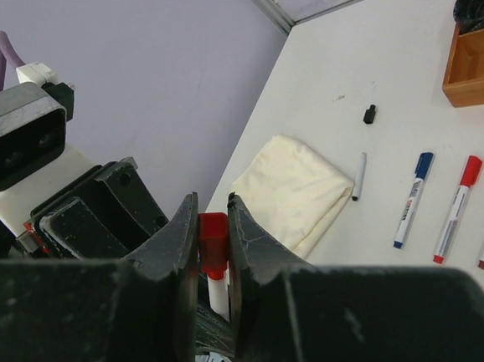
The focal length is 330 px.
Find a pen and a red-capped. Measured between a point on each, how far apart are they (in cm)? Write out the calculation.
Pen: at (425, 157), depth: about 44.3 cm
Red-capped: at (474, 165), depth: about 39.4 cm
Difference across the image: about 3.0 cm
Depth difference = 44.3 - 39.4 = 4.9 cm
Total distance = sqrt(difference across the image^2 + depth difference^2) = sqrt(3.0^2 + 4.9^2) = 5.7 cm
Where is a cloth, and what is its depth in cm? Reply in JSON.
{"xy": [294, 194], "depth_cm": 58.8}
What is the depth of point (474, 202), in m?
0.383
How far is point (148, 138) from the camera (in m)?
0.769
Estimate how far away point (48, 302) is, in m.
0.032
